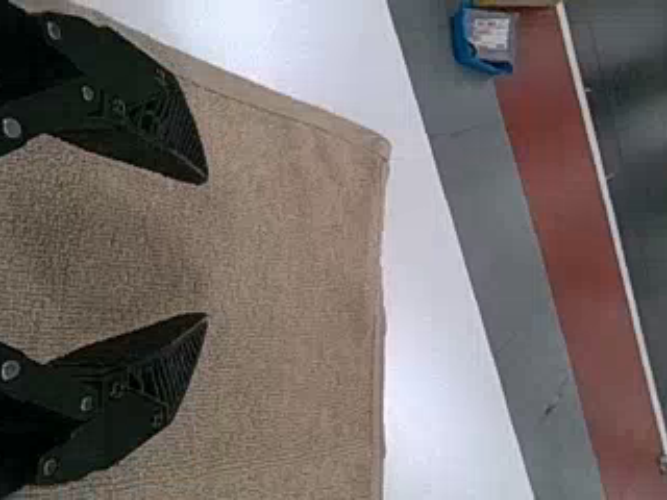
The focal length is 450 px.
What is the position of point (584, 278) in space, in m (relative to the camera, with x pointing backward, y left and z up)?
(-2.226, -1.294, -0.145)

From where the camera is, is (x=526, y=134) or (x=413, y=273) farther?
(x=526, y=134)

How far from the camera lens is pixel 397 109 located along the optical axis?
316 mm

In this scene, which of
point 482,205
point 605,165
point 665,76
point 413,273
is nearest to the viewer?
point 413,273

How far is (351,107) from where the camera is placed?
11.53 inches

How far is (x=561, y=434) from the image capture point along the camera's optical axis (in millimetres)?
1934

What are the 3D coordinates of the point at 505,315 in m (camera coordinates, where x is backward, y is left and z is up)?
(-1.753, -0.687, -0.262)

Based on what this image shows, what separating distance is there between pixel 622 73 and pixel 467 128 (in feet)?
6.42

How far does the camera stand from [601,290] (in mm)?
2342

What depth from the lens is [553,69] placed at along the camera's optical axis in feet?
7.32

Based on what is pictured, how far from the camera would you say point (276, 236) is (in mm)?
254

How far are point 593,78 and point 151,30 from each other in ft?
9.82

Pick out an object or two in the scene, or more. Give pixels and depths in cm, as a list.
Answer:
- white label (490, 32): 167.6 cm

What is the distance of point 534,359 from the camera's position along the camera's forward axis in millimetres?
1851

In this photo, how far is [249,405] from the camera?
0.776 ft

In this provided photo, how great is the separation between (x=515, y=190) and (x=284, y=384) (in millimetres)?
1861

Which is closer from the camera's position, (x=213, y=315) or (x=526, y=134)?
(x=213, y=315)

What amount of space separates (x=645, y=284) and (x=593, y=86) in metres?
1.31
